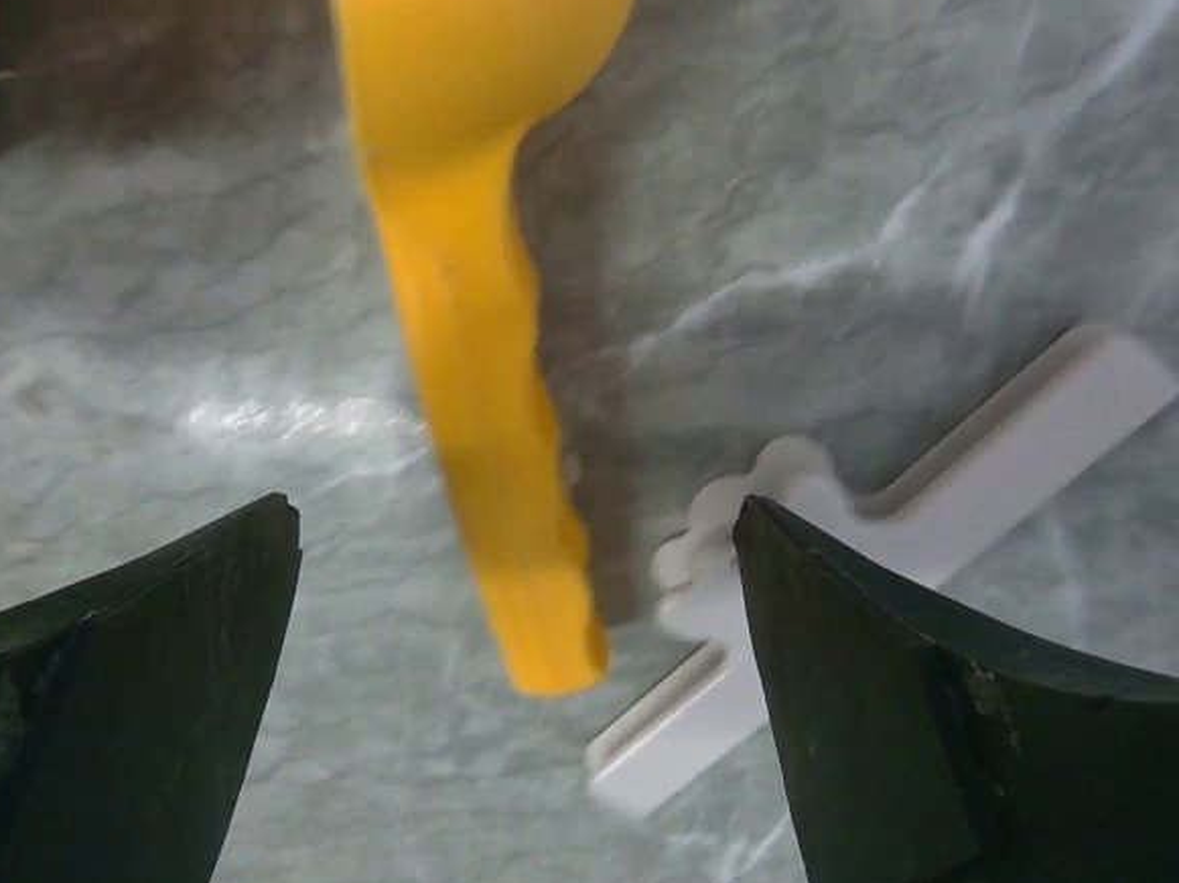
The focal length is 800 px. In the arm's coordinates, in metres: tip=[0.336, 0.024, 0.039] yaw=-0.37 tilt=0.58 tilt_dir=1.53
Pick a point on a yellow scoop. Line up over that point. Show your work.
Yellow scoop: pixel (473, 35)
Spot straight below the gripper: (518, 513)
Gap right in the image: about 0.001 m
Gap up in the image: about 0.080 m
Image right, in the arm's axes = (cos(yaw), sin(yaw)) = (cos(-0.37), sin(-0.37)) = (0.932, -0.362)
Image up, in the arm's axes = (-sin(yaw), cos(yaw)) = (0.362, 0.932)
Move = gap right * image right + gap up * image up = 0.001 * (0.932, -0.362) + 0.080 * (0.362, 0.932) = (0.030, 0.074) m
Goal = tip + move = (0.336, 0.024) + (0.030, 0.074) = (0.366, 0.098) m
Distance to move = sqrt(0.030^2 + 0.074^2) = 0.080 m
Lined up before moving (within 0.02 m)? 0.080 >= 0.02, so no
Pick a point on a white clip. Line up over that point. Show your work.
White clip: pixel (1094, 386)
Spot straight below the gripper: (518, 513)
Gap right in the image: about 0.106 m
Gap up in the image: about 0.023 m
Image right, in the arm's axes = (cos(yaw), sin(yaw)) = (cos(-0.37), sin(-0.37)) = (0.932, -0.362)
Image up, in the arm's axes = (-sin(yaw), cos(yaw)) = (0.362, 0.932)
Move = gap right * image right + gap up * image up = 0.106 * (0.932, -0.362) + 0.023 * (0.362, 0.932) = (0.107, -0.017) m
Goal = tip + move = (0.336, 0.024) + (0.107, -0.017) = (0.443, 0.007) m
Distance to move = sqrt(0.107^2 + (-0.017)^2) = 0.108 m
Lined up before moving (within 0.02 m)? 0.108 >= 0.02, so no
